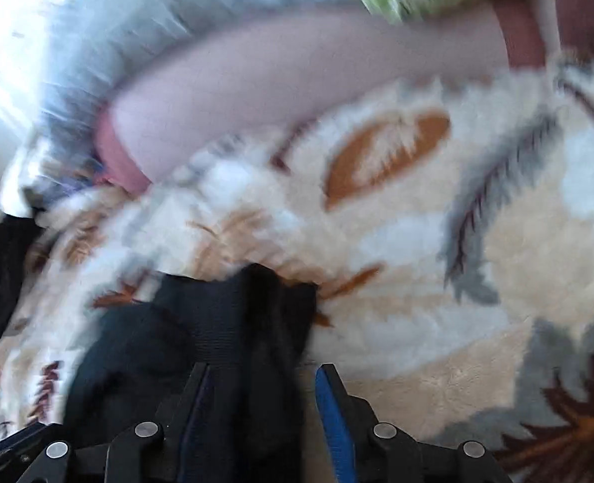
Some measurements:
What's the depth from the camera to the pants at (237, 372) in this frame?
That's 0.134 m.
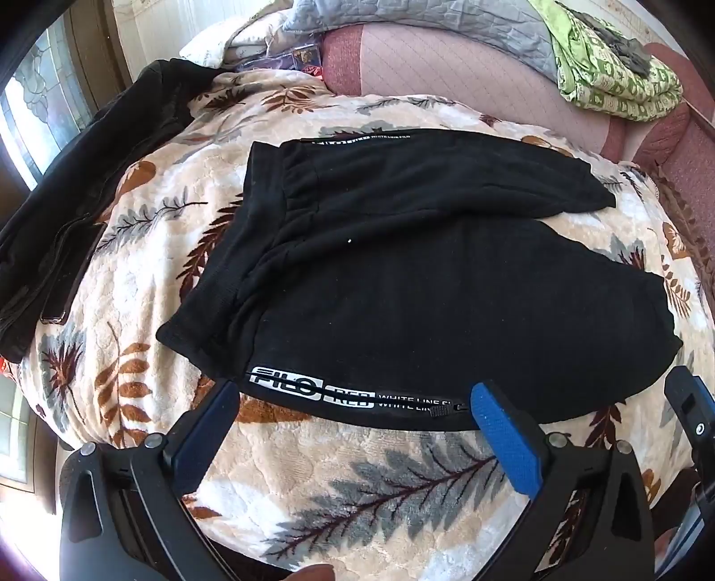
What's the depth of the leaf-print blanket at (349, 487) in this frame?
That's 0.130 m.
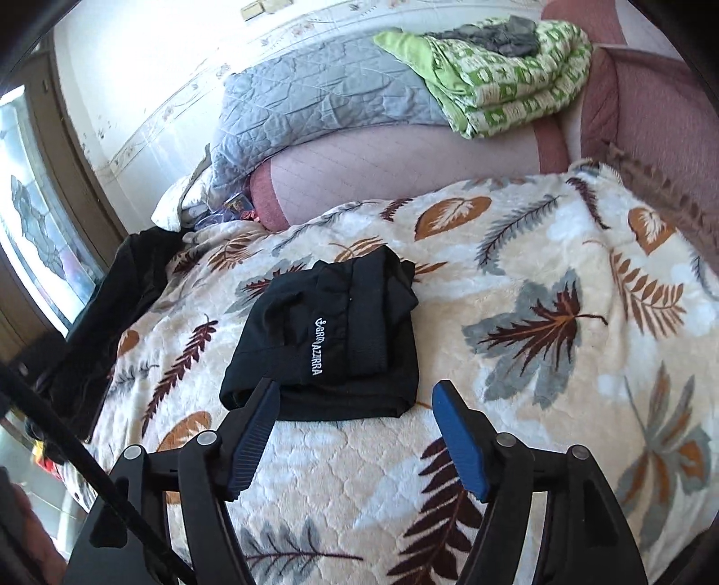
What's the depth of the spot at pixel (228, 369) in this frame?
That's 0.248 m.
